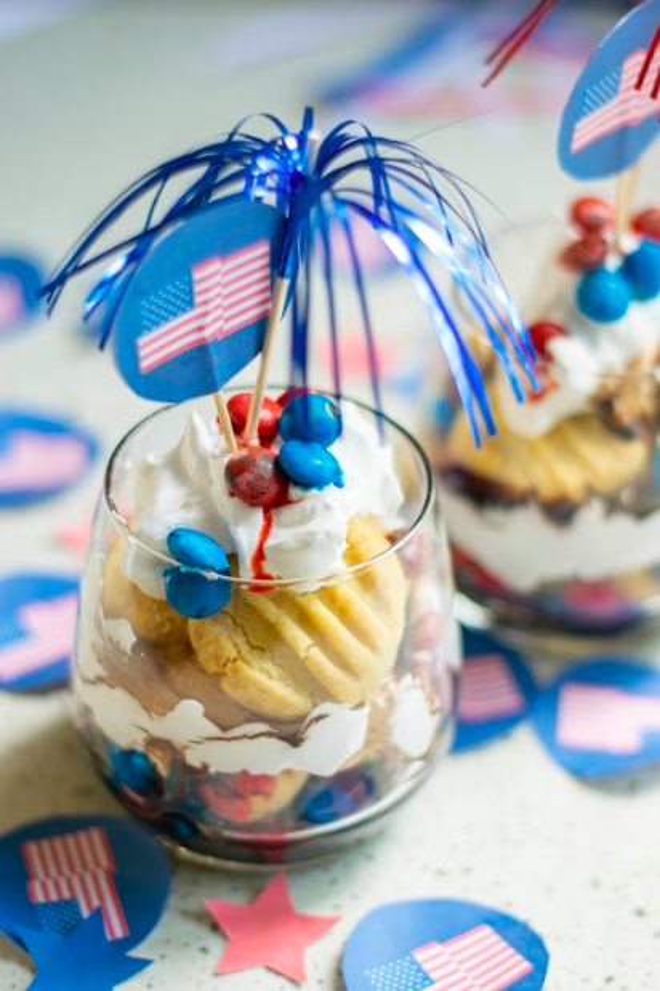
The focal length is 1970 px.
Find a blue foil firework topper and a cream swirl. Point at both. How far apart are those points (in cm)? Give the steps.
Blue foil firework topper: at (289, 239), depth ≈ 40.5 cm
Cream swirl: at (242, 524), depth ≈ 42.3 cm
Difference across the image ≈ 6.0 cm
Depth difference = 42.3 − 40.5 = 1.8 cm
Distance = √(difference across the image² + depth difference²) = √(6.0² + 1.8²) = 6.3 cm
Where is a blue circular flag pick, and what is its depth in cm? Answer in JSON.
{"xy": [199, 301], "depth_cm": 40.3}
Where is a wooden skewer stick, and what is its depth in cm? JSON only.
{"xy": [274, 324], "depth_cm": 41.4}
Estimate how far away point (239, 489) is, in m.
0.42
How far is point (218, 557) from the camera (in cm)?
41.4
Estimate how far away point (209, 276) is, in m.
0.40
